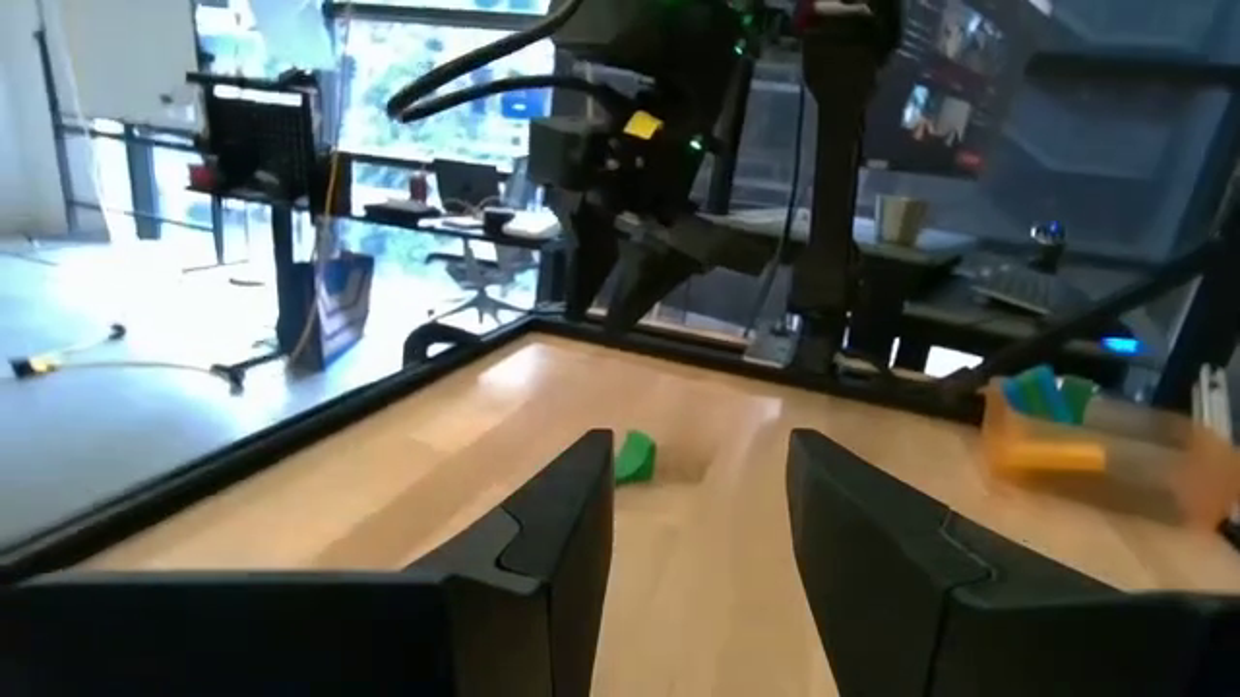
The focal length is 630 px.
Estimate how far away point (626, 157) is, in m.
0.36
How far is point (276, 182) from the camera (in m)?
2.29
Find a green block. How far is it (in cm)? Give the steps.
Location: (634, 461)
Edge pixels: (635, 432), (635, 481)
Size in the image = 481 - 432 = 49 px
Actual size ~ 4.0 cm
Depth = focal length * actual size / size in the image = 630 * 4.0 / 49 = 51.4 cm
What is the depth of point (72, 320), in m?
3.13
